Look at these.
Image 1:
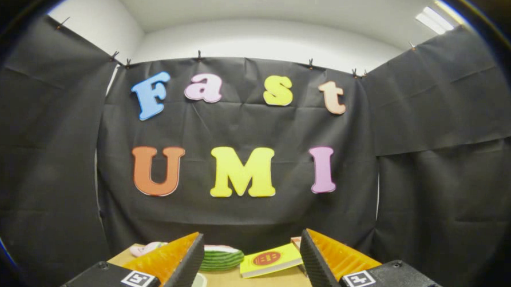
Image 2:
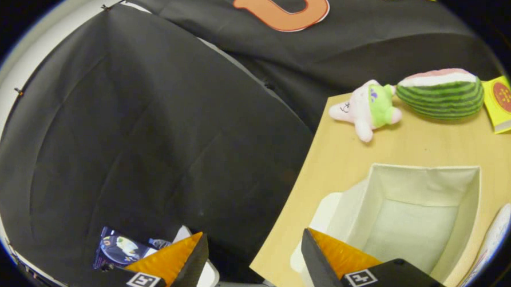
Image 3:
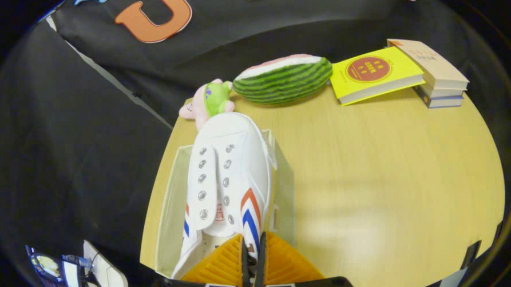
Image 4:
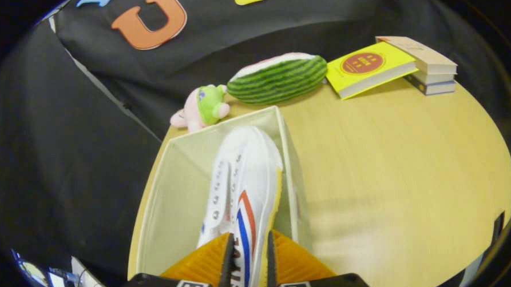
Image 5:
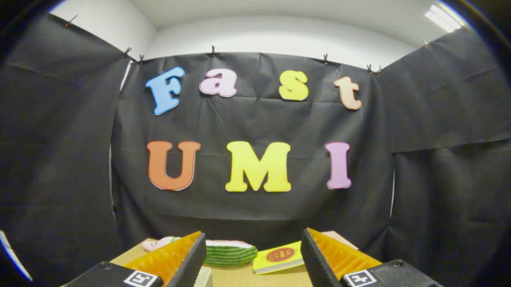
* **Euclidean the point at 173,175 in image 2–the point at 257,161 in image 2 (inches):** 17
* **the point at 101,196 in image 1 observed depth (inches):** 32
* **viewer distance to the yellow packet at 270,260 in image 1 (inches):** 24
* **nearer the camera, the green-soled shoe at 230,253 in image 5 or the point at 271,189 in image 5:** green-soled shoe at 230,253 in image 5
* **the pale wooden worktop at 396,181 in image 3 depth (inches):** 11
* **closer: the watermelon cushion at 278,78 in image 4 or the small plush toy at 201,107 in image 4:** watermelon cushion
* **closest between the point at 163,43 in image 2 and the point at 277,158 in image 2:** point at 163,43 in image 2
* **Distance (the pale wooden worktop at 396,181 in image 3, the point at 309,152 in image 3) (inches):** 8
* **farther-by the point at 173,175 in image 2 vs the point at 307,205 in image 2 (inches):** 11
